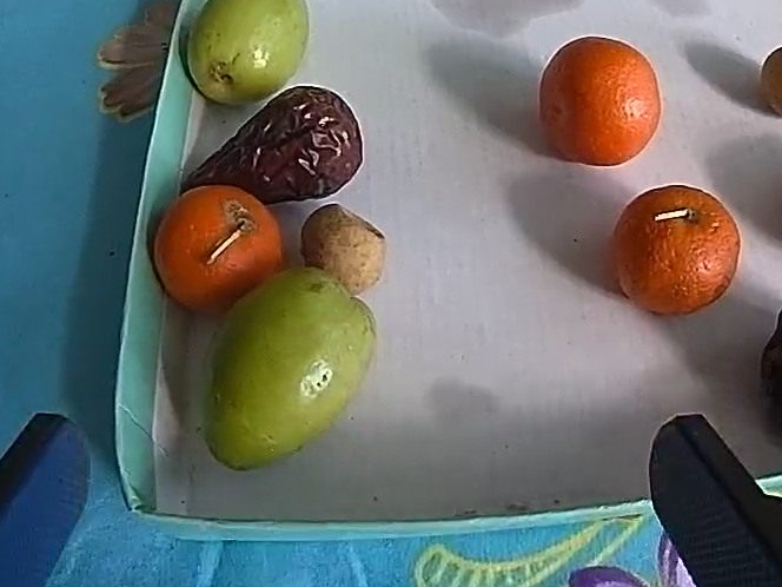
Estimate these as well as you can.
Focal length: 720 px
With a dark bar growing down from the image's top, would the orange at column 600, row 94 stay uncovered longer than the green fruit at column 292, row 355?
no
If this camera image were flipped horizontally twice, which side of the orange at column 600, row 94 would the green fruit at column 292, row 355 be on: left or right?
left
Swiping on a touchscreen showing this image from the green fruit at column 292, row 355 straight over to the orange at column 600, row 94, would the swipe go right or left?
right
